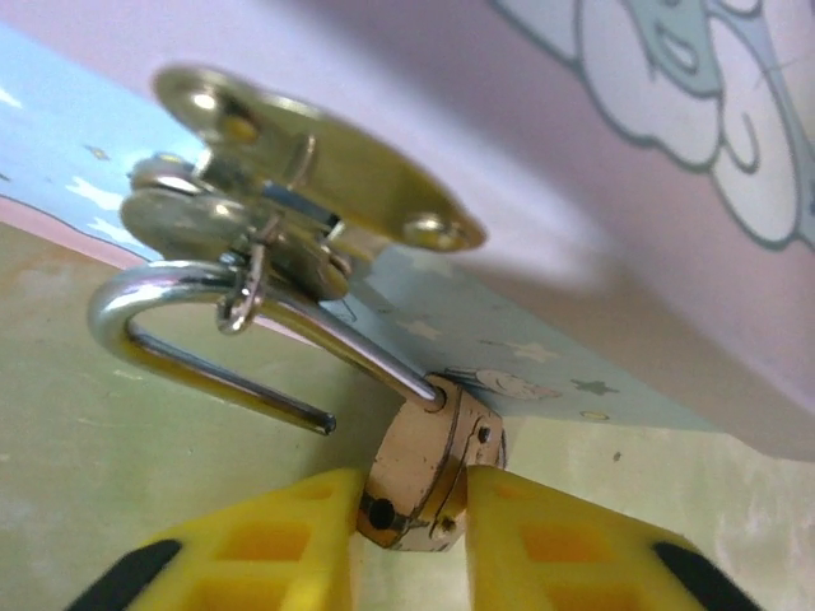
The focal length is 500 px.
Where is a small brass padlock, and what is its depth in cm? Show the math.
Position in the image: (427, 477)
Edges: (382, 547), (477, 398)
Span in the image = √((477 − 382)² + (547 − 398)²) = 177 px
Real span ≈ 3.1 cm
Distance = focal length × real span ÷ span in the image = 500 × 3.1 ÷ 177 = 8.8 cm
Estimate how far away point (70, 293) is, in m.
0.08
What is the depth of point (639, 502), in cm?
15.1
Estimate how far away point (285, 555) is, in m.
0.07
